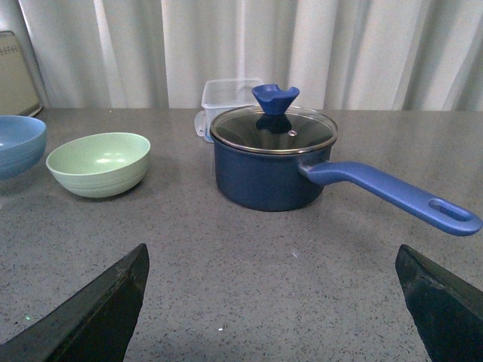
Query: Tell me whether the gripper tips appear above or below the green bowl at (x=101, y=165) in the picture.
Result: The gripper tips appear below the green bowl at (x=101, y=165) in the picture.
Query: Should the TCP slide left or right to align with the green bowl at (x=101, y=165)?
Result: The answer is left.
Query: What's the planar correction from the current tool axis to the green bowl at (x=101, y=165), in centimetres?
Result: The gripper should go 23.0 centimetres to the left and 14.0 centimetres down.
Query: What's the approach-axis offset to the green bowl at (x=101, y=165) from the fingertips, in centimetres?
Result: Approximately 34.7 centimetres.
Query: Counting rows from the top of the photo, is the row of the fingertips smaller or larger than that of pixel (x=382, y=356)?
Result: The row number is smaller for the fingertips.
